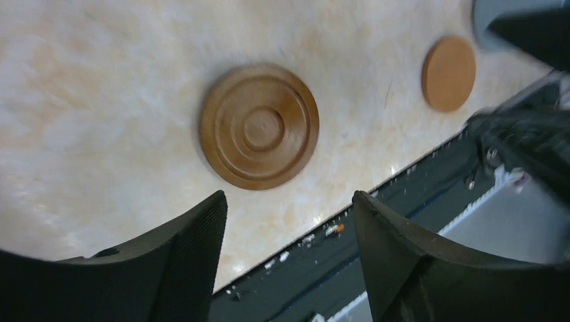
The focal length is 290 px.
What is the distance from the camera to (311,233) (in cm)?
31.1

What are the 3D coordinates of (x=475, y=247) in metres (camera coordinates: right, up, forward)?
(0.296, -0.138, 0.459)

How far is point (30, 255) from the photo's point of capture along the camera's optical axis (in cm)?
20.3

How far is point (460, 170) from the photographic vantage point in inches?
15.72

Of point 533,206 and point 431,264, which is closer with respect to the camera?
point 431,264

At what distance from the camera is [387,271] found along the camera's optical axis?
0.098 metres

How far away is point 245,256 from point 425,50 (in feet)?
0.974

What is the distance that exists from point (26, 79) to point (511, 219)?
25.60 inches

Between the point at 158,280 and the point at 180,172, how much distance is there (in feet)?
0.577

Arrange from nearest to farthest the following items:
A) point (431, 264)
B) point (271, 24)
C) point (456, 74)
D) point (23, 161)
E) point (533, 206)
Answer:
point (431, 264)
point (23, 161)
point (271, 24)
point (456, 74)
point (533, 206)

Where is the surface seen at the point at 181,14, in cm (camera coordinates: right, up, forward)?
(-7.9, 10.8, 21.1)

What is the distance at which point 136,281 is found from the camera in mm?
60

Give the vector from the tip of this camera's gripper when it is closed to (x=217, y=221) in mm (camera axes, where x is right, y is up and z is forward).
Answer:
(-32, -8, -20)

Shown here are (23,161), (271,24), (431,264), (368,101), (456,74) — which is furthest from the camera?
(456,74)

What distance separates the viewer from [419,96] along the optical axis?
0.337 m

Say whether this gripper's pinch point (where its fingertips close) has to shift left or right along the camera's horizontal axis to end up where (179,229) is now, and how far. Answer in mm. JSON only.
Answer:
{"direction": "left", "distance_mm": 35}

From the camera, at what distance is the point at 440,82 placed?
34.0 centimetres

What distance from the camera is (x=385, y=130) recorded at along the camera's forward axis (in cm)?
32.5

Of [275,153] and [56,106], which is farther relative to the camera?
[275,153]

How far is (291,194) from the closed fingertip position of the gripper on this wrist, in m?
0.140

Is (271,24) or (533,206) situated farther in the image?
(533,206)

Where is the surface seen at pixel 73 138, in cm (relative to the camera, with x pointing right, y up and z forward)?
(-14.9, 1.6, 19.9)

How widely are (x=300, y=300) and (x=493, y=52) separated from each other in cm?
39.4

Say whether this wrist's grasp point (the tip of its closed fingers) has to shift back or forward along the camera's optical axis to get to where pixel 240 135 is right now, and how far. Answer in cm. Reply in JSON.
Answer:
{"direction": "forward", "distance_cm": 9.6}

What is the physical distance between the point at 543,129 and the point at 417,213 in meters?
0.254

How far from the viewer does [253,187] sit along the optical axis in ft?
0.853

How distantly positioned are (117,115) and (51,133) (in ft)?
0.138
